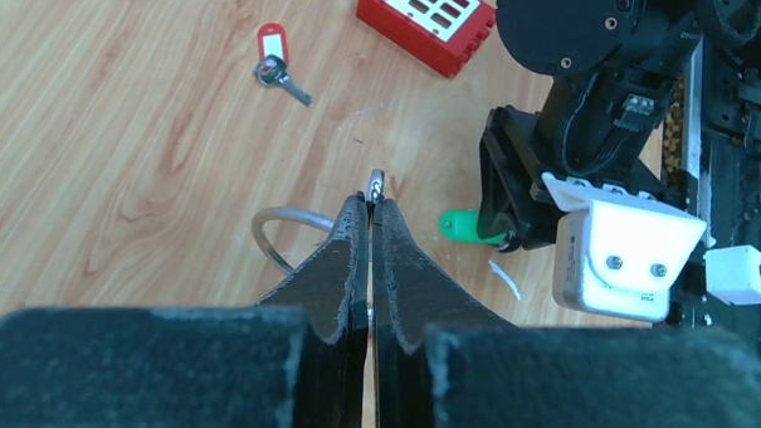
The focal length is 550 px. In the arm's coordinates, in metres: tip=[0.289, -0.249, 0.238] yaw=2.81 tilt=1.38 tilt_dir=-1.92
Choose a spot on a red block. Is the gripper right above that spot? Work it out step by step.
Red block: pixel (413, 6)
Going straight down, the gripper lands at: (338, 337)
Gap right in the picture ≈ 0.049 m
Gap up in the picture ≈ 0.248 m
Picture right, in the arm's axes = (cos(yaw), sin(yaw)) = (cos(2.81), sin(2.81)) = (-0.946, 0.326)
Picture up, in the arm's axes = (-sin(yaw), cos(yaw)) = (-0.326, -0.946)
Move = gap right × picture right + gap up × picture up = 0.049 × (-0.946, 0.326) + 0.248 × (-0.326, -0.946) = (-0.127, -0.219) m
New position = tip + move = (0.289, -0.249) + (-0.127, -0.219) = (0.162, -0.468) m
Distance to move = √((-0.127)² + (-0.219)²) = 0.253 m
Lined up (within 0.02 m)? 0.253 ≥ 0.02, so no
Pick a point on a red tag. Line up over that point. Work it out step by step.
Red tag: pixel (272, 44)
Going straight down, the gripper lands at: (338, 337)
Gap right in the picture ≈ -0.063 m
Gap up in the picture ≈ 0.222 m
Picture right, in the arm's axes = (cos(yaw), sin(yaw)) = (cos(2.81), sin(2.81)) = (-0.946, 0.326)
Picture up, in the arm's axes = (-sin(yaw), cos(yaw)) = (-0.326, -0.946)
Move = gap right × picture right + gap up × picture up = -0.063 × (-0.946, 0.326) + 0.222 × (-0.326, -0.946) = (-0.013, -0.231) m
New position = tip + move = (0.289, -0.249) + (-0.013, -0.231) = (0.276, -0.480) m
Distance to move = √((-0.013)² + (-0.231)²) = 0.231 m
Lined up to begin with (within 0.02 m)? 0.231 ≥ 0.02, so no
